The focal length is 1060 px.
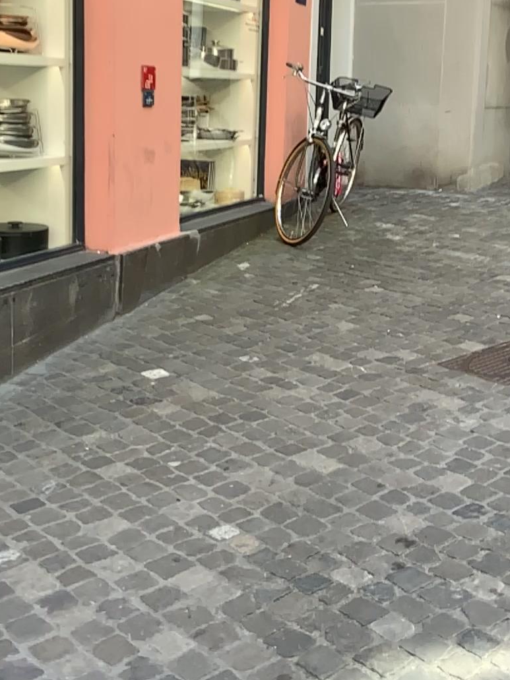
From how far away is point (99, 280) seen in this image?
4.79 m

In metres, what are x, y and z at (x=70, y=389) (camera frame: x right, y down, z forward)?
(-0.69, 0.18, 4.04)

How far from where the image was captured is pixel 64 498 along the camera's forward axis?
3.14m

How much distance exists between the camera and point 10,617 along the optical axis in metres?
2.53

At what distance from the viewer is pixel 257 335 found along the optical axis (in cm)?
467

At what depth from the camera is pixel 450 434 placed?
350 cm

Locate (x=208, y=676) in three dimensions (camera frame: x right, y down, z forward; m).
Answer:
(-0.10, 0.70, 2.29)

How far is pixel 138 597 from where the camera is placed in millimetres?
2600

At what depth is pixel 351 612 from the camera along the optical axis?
2502 millimetres

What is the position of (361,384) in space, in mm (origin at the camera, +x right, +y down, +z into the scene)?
(405, 168, 4012)

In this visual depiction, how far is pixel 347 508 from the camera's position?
3.02m

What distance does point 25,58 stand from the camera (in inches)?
185
